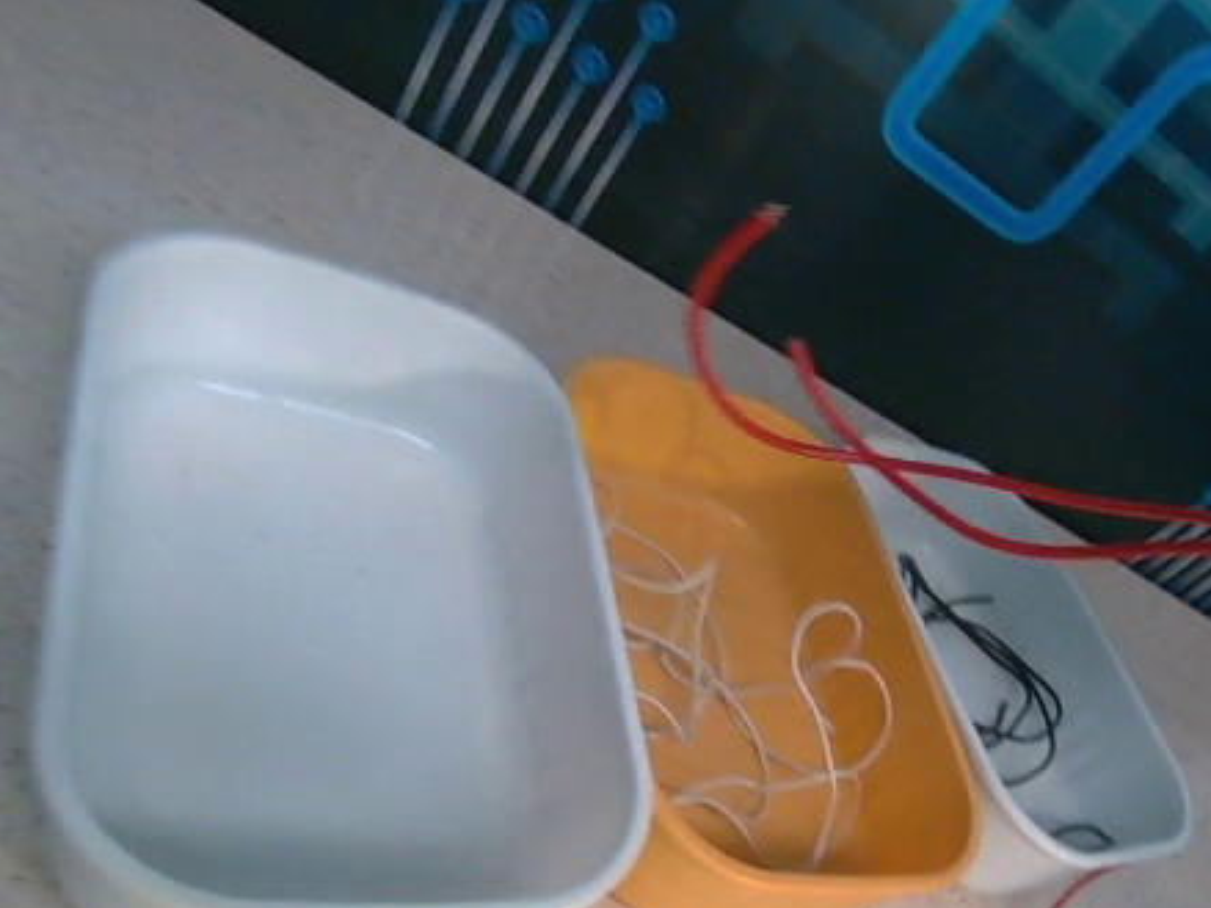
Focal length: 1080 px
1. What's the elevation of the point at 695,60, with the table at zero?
Measured up from the table, the point at 695,60 is at 0.118m.
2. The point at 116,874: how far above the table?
The point at 116,874 is 0.065m above the table.
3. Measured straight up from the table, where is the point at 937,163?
Relative to the table, the height of the point at 937,163 is 0.150m.
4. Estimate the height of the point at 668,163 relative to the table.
Measured up from the table, the point at 668,163 is at 0.062m.
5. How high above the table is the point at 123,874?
Measured up from the table, the point at 123,874 is at 0.065m.
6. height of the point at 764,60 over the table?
Measured up from the table, the point at 764,60 is at 0.139m.
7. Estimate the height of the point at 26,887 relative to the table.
Relative to the table, the height of the point at 26,887 is 0.000m.
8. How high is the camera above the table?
The lens's height over the table is 0.312m.
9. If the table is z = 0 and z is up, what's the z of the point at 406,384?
The point at 406,384 is 0.032m above the table.
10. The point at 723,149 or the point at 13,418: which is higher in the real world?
Of the point at 723,149 and the point at 13,418, the point at 723,149 is higher.
